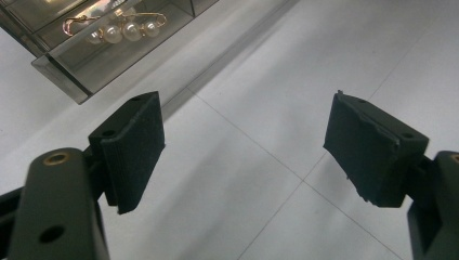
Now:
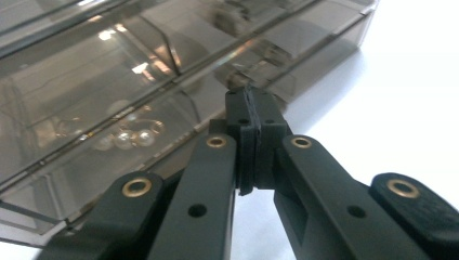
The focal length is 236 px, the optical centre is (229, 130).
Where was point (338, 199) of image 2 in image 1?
on the gripper
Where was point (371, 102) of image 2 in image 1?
out of view
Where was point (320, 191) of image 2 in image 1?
on the gripper
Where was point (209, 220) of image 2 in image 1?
on the gripper
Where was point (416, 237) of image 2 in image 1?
on the gripper
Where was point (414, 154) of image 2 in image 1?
out of view
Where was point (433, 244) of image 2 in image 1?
on the gripper
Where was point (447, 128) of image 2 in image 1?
out of view
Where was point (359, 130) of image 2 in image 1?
out of view
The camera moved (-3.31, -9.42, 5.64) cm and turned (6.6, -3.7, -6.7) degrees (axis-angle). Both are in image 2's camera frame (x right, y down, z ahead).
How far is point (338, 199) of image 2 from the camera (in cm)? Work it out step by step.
In image 1: it moves with the camera, so can't triangulate
Depth: about 5.7 cm
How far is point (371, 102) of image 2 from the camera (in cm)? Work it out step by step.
In image 1: out of view, so can't triangulate
Depth: about 15.8 cm
